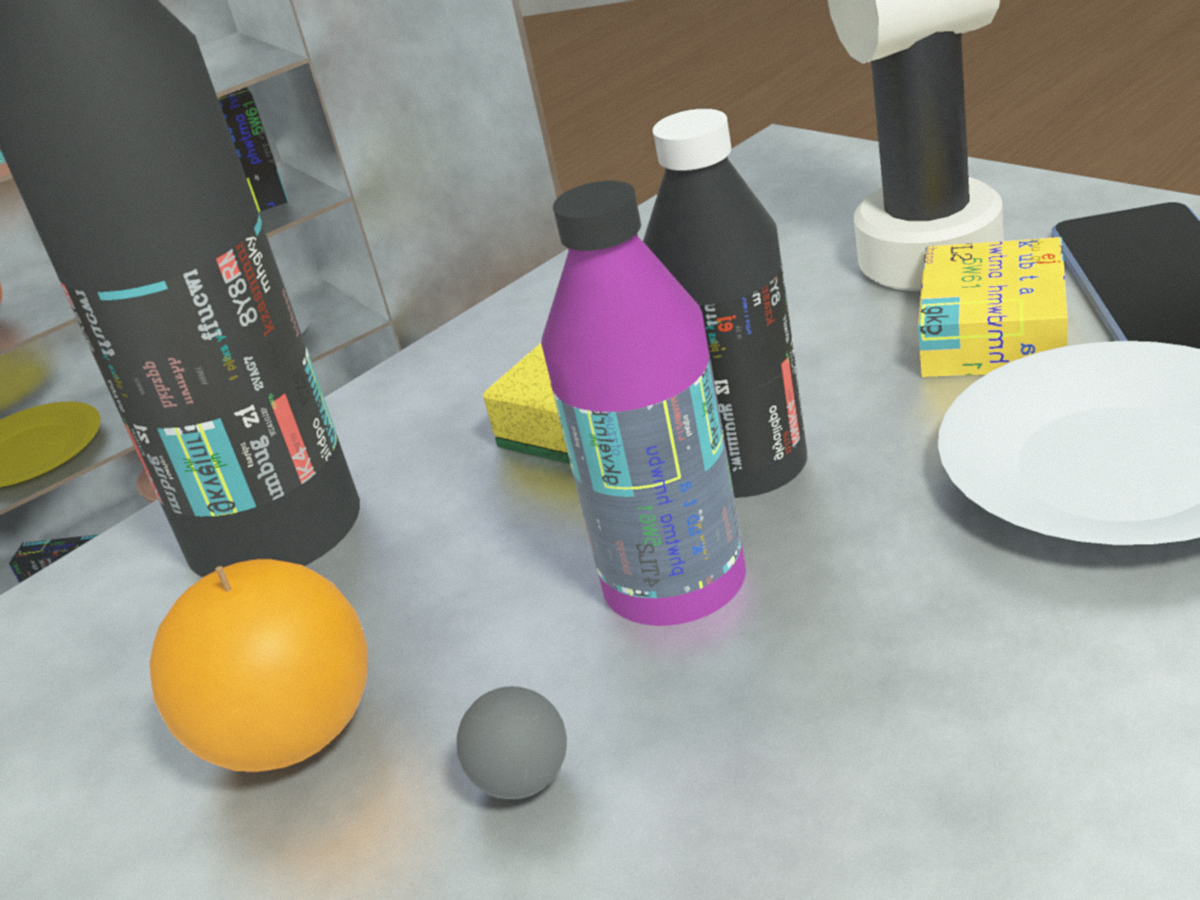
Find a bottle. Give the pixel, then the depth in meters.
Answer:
(731,296), 0.584 meters

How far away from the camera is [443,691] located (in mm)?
571

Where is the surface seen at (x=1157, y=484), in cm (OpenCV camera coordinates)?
(23.0, 1.4, 58.6)

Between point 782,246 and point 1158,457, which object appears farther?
point 782,246

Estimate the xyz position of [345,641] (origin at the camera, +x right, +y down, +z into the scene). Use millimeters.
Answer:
(-95, 72, 532)

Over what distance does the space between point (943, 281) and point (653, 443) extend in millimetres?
245

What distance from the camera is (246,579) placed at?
0.531m

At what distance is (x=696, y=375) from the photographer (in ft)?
1.731

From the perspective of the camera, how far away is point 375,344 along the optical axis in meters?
2.125

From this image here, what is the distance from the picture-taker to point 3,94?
0.538 meters

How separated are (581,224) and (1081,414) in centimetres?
26.9

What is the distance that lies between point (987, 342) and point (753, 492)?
0.455 ft

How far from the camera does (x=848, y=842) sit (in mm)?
471

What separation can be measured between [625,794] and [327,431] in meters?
0.243

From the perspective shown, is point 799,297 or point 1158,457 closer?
point 1158,457

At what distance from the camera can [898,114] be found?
72.3 cm

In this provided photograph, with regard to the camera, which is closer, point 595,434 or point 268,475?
point 595,434

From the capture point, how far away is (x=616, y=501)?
54.7 cm
